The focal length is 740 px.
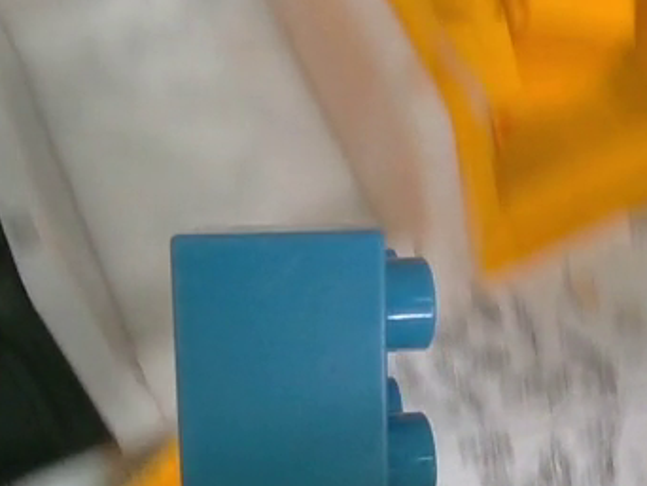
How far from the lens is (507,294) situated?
0.270 meters

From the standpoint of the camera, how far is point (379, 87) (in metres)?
0.216

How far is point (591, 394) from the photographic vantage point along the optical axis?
0.262m

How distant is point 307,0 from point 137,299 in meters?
0.117

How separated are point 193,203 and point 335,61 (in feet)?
0.239

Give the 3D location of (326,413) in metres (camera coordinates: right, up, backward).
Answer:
(0.000, -0.017, -0.071)

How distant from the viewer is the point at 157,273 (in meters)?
0.261

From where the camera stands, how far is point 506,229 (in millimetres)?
230

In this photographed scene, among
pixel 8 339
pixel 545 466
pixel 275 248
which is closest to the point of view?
pixel 275 248

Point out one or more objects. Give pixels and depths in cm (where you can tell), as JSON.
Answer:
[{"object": "orange-yellow bin", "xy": [612, 157], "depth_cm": 23.8}, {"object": "white bin", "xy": [157, 53], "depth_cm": 28.6}, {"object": "blue lego", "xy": [280, 394], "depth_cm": 7.0}, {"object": "black bin", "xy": [16, 394]}]

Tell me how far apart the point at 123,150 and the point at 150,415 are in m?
0.106

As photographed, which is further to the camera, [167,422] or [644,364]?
[644,364]

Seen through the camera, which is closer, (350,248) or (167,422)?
(350,248)

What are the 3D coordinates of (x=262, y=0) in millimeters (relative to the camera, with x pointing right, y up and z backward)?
(-25, 95, -295)

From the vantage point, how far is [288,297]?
0.070 metres

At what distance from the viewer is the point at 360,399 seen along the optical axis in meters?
0.071

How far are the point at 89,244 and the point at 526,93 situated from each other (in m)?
0.174

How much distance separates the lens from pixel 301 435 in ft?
0.232
